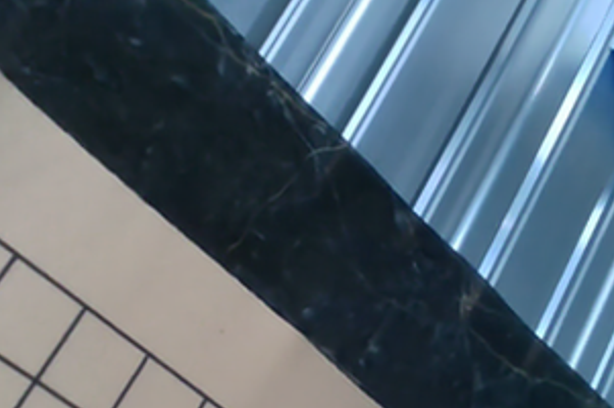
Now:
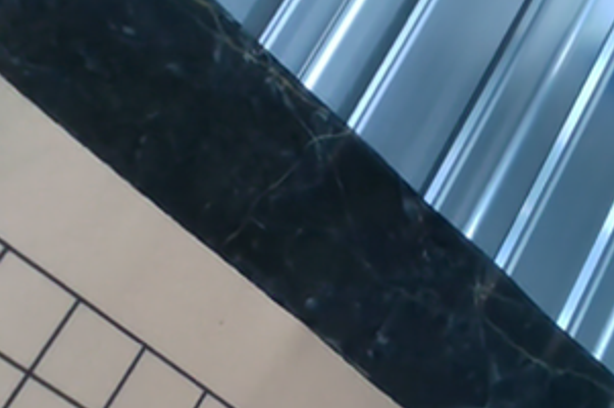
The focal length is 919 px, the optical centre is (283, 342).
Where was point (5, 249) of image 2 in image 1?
[14, 257]
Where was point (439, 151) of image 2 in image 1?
[429, 166]
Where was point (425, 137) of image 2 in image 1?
[416, 151]
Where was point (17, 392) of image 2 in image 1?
[23, 400]
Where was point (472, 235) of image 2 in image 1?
[458, 247]
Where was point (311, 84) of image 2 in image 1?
[310, 97]
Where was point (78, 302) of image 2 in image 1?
[84, 310]
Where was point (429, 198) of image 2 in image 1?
[419, 211]
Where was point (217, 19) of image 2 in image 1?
[221, 32]
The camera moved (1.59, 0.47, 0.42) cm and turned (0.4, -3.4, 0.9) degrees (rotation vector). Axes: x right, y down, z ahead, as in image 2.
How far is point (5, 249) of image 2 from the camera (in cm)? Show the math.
Match in image 1: (14, 257)
Lens distortion: small
Without the rotation = (14, 257) rotated by (-0.4, 3.4, -0.9) degrees = (71, 268)
Disparity in x = 71 - 5 = 66 px
Pixels from centre = 71 - 283 = -212 px
Depth = (focal length * move right - pixels from centre * move ahead) / disparity = (919 * 1.59 - (-212) * 0.42) / 66 = (1461.21 - (-89.04)) / 66 = 1550.25 / 66 = 23.5 cm
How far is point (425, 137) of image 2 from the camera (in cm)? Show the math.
Match in image 1: (416, 151)
Lens distortion: small
Without the rotation = (416, 151) rotated by (-0.4, 3.4, -0.9) degrees = (469, 153)
Disparity in x = 469 - 425 = 44 px
Pixels from centre = 469 - 283 = 186 px
Depth = (focal length * move right - pixels from centre * move ahead) / disparity = (919 * 1.59 - 186 * 0.42) / 44 = (1461.21 - 78.12) / 44 = 1383.09 / 44 = 31.4 cm
